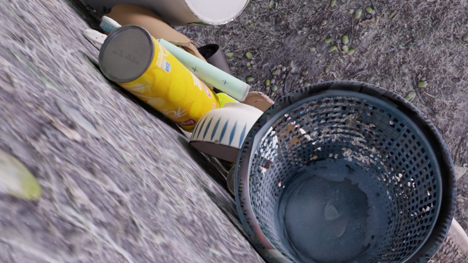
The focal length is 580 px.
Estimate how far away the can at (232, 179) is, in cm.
78.4
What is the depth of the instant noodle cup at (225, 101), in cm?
96.0
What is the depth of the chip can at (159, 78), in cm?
73.2
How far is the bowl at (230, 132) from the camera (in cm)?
76.3
